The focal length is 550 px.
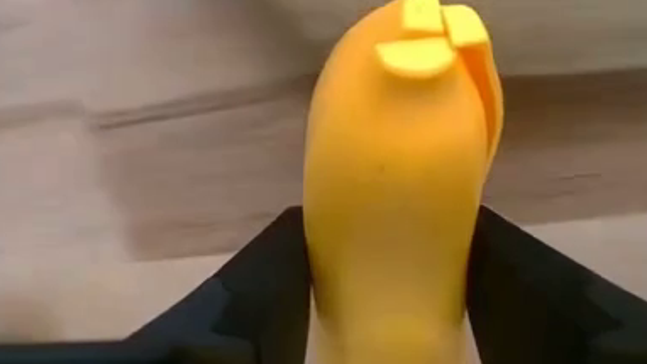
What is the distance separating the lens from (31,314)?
0.148m

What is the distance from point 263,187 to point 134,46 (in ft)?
0.135

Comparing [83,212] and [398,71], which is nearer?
[398,71]

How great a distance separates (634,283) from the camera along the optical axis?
13.4cm

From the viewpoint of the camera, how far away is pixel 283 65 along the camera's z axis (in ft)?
0.371

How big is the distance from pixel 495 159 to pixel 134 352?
0.099m

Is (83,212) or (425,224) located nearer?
(425,224)

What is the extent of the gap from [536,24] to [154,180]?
0.089 m

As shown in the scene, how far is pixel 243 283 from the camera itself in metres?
0.074

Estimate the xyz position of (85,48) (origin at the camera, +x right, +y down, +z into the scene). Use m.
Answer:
(-0.050, -0.028, 0.113)

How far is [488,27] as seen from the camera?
10.7 cm

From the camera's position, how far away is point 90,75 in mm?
116

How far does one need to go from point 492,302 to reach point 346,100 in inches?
1.54

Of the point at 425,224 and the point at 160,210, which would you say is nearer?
the point at 425,224

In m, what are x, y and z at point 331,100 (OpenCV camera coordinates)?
(0.001, -0.012, 0.079)

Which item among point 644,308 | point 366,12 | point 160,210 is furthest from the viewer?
point 160,210

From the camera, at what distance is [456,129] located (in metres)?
0.075

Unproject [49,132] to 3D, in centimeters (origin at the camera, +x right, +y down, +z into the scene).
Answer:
(-6.1, -1.1, 12.3)

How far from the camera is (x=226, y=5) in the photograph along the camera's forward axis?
108 millimetres

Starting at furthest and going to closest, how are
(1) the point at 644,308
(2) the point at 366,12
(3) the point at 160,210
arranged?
(3) the point at 160,210 → (2) the point at 366,12 → (1) the point at 644,308

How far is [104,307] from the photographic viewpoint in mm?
146

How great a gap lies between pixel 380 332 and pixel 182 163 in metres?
0.060
